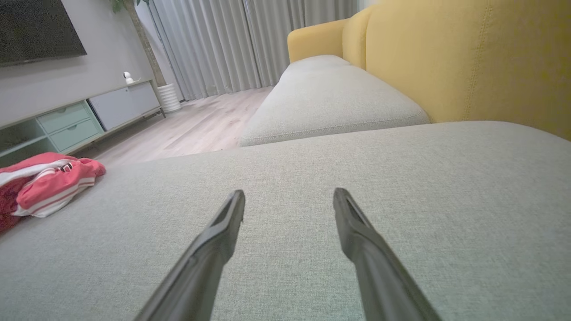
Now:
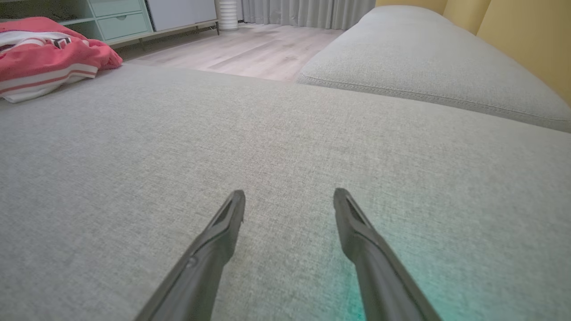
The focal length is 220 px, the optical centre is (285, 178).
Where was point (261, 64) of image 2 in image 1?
[210, 133]
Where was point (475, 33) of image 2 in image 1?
[365, 68]
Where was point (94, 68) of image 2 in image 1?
[93, 178]
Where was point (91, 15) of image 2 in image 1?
[43, 133]
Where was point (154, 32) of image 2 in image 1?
[105, 132]
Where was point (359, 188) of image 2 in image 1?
[271, 193]
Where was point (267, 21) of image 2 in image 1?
[206, 95]
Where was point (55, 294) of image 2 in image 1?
[146, 275]
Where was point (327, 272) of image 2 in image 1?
[259, 226]
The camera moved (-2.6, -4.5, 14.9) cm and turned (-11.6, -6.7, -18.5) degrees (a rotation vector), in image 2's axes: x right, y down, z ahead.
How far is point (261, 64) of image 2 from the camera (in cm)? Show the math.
In image 1: (210, 133)
Lens distortion: small
Corrected for the turn = (210, 133) rotated by (11.6, 6.7, 18.5) degrees = (259, 68)
Shift in y = 68 - 64 = 4 px, too small to triangulate
Estimated depth ≈ 168.8 cm
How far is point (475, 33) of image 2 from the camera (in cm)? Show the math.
In image 1: (365, 68)
Lens distortion: too large to triangulate
Estimated depth ≈ 107.8 cm
